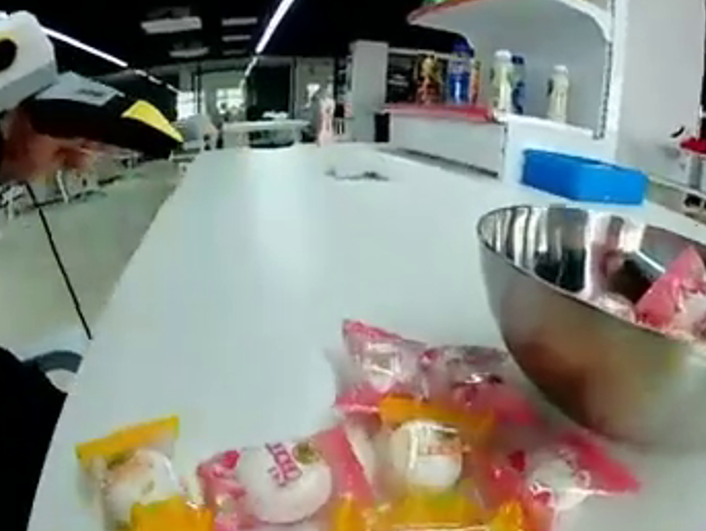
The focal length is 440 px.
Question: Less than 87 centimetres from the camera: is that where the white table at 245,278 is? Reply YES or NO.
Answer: YES

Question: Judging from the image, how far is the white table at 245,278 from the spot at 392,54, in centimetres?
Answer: approx 826.1 centimetres

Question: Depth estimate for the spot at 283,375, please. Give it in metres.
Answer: Close to 0.236 metres.

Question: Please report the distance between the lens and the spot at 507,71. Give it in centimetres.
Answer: 100.1 centimetres.

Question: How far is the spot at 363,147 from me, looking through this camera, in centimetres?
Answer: Somewhere near 169.3 centimetres.

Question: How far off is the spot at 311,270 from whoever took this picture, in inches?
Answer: About 15.2 inches from the camera.

